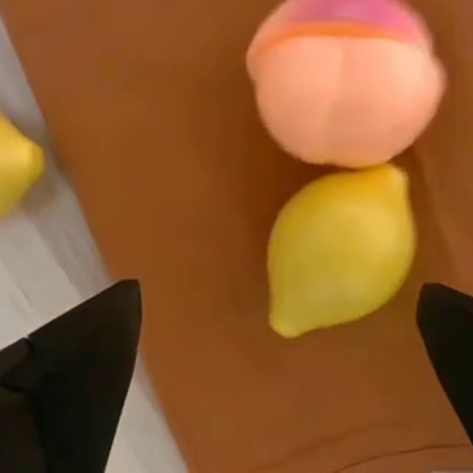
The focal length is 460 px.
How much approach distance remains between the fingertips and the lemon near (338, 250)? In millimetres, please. Looks like 26 millimetres.
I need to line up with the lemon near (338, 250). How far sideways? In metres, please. Around 0.021 metres right.
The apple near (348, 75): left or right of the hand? Looks like right.
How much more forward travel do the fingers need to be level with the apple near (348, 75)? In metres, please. Something like 0.029 metres.
